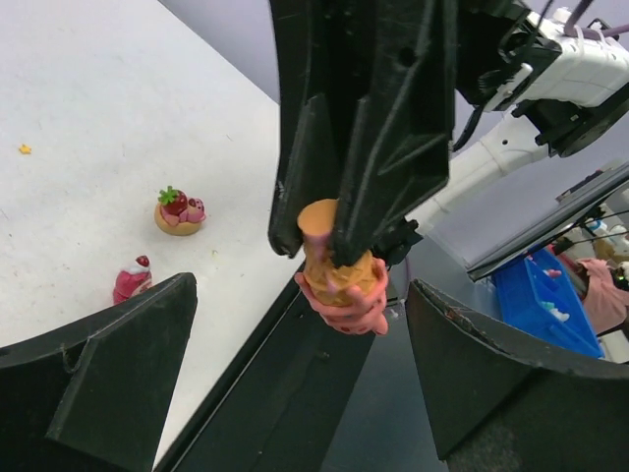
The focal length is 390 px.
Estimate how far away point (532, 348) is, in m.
0.080
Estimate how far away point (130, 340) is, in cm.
9.7
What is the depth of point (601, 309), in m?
1.278
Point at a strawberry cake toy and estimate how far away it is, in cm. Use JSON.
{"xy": [180, 215], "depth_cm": 48.7}
